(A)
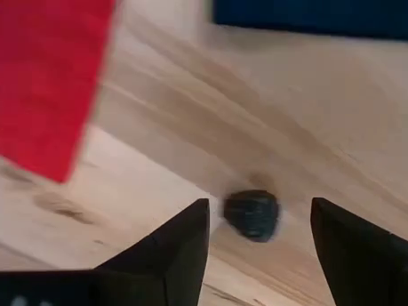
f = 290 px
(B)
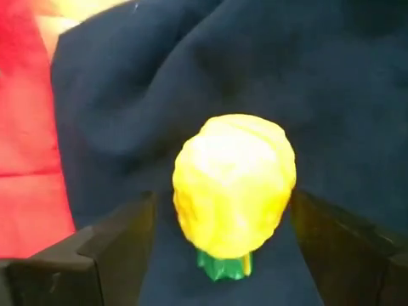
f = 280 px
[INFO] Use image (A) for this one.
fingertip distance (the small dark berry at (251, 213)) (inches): 0.8
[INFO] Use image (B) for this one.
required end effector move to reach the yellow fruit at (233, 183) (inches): 0.0 to the right; 0.4 up; 0.3 back
